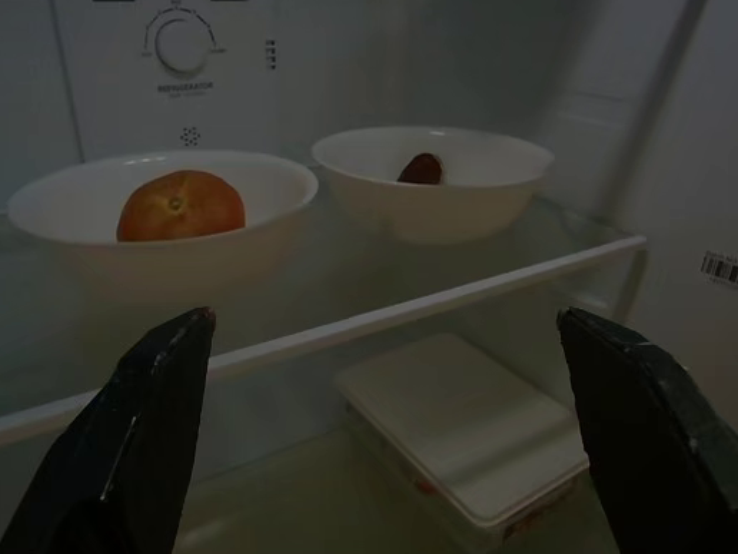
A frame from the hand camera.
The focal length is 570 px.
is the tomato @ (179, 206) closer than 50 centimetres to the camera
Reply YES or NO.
YES
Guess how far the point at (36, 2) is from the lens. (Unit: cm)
35.4 centimetres
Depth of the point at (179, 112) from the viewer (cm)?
42.6 centimetres
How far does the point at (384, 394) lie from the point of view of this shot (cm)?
50.5 centimetres
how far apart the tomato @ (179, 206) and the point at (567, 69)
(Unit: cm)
27.3 centimetres
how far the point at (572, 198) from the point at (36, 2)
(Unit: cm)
37.9 centimetres
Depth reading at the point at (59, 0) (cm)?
35.8 centimetres
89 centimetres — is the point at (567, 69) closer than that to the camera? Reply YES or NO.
YES
